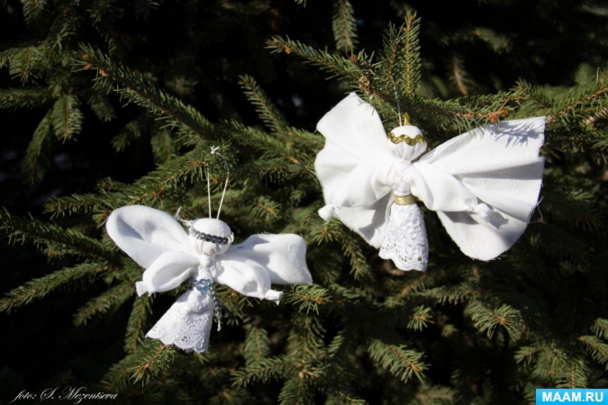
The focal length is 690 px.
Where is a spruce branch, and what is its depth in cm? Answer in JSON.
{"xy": [146, 95], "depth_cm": 52.2}
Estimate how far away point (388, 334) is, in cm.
58.0
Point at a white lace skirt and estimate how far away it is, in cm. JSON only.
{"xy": [406, 238], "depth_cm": 47.6}
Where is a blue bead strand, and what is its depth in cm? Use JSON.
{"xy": [213, 294], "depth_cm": 49.0}
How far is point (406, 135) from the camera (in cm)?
46.7
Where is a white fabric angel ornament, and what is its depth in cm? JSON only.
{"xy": [437, 178], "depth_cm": 46.4}
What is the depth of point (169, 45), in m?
0.701
